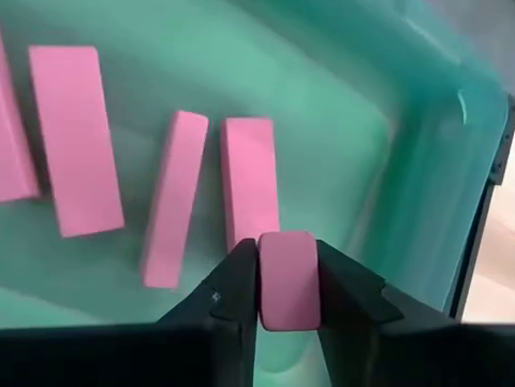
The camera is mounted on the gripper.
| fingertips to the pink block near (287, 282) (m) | 0.02 |
